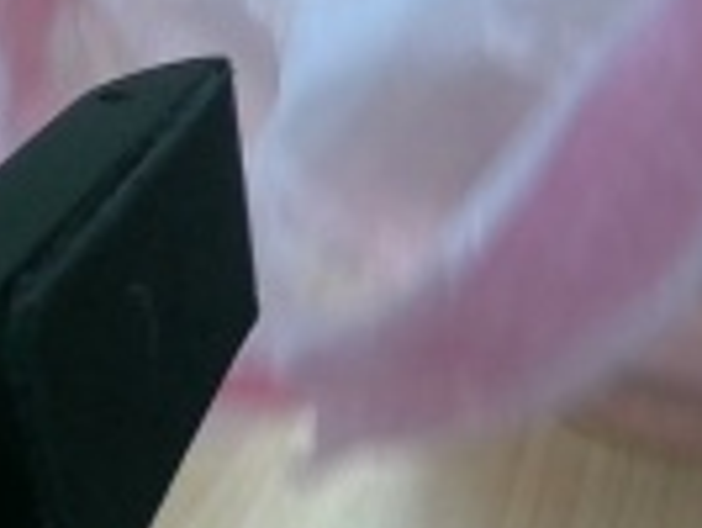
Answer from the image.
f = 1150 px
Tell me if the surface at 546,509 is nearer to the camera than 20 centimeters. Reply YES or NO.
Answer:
NO
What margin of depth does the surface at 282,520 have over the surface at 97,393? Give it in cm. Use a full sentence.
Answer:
Taking the surface at 97,393 as the reference, the surface at 282,520 is farther away by 32.2 centimeters.
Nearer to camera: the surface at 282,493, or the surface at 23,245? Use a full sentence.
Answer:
Depth-wise, of the surface at 282,493 and the surface at 23,245, the nearer is the surface at 23,245.
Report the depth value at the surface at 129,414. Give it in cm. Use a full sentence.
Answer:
From the lens, the surface at 129,414 is about 8.9 centimeters away.
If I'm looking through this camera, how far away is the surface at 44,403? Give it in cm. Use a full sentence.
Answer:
The camera depth at the surface at 44,403 is 7.8 centimeters.
